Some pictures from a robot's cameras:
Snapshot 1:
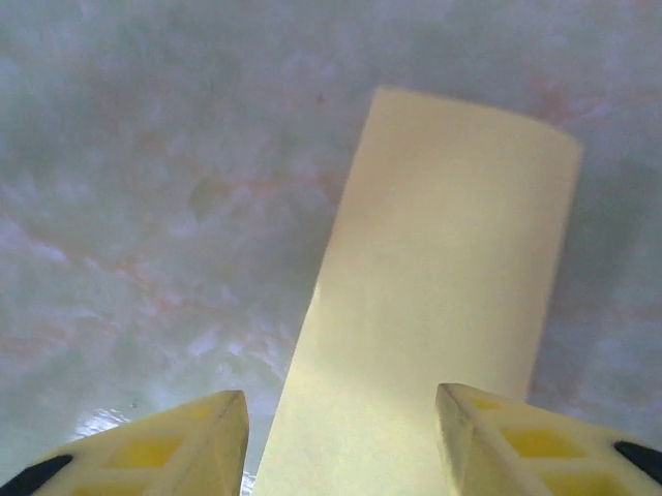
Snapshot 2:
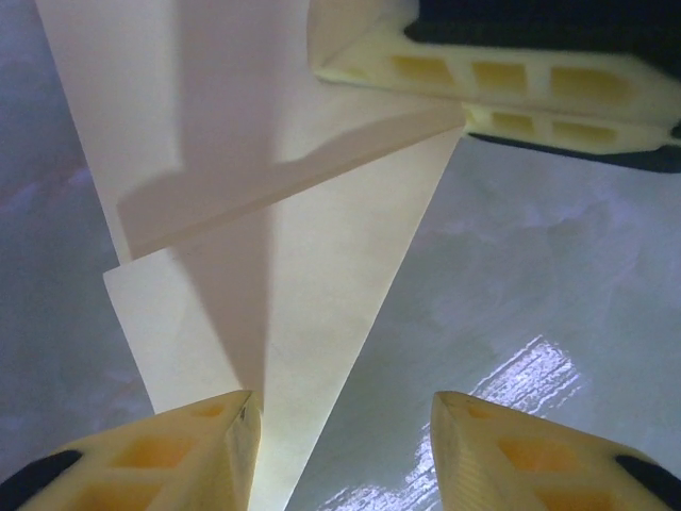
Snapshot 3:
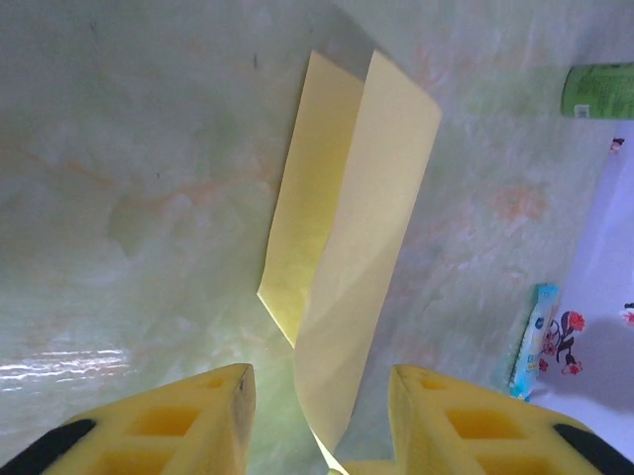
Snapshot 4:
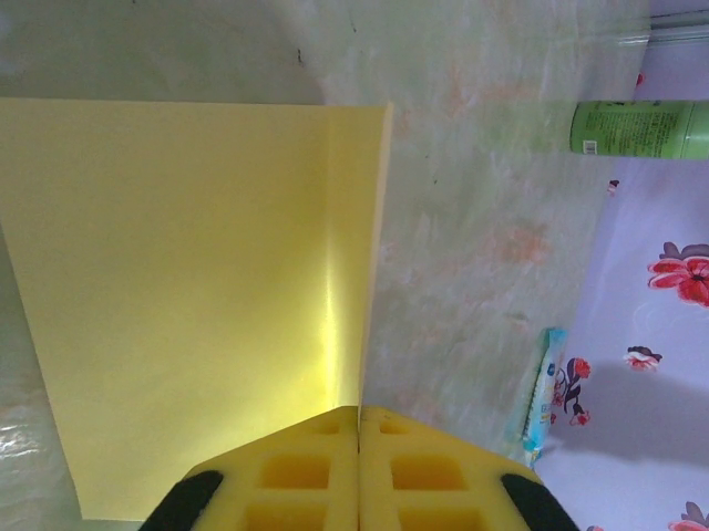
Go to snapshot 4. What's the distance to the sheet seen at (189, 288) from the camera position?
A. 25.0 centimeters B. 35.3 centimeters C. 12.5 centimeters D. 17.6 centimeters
C

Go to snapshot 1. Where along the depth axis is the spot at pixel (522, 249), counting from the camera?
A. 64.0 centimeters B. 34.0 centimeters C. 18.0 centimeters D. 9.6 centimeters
C

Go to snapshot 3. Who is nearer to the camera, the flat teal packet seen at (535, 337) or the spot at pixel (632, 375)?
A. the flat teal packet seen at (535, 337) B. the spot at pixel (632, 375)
A

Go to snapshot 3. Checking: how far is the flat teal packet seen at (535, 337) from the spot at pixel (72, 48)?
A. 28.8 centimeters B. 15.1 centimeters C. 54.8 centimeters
C

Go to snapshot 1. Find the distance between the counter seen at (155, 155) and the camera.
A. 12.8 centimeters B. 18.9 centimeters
B

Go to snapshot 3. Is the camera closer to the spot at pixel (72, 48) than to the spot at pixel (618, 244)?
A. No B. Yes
B

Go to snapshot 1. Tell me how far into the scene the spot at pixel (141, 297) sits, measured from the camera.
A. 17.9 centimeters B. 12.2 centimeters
A

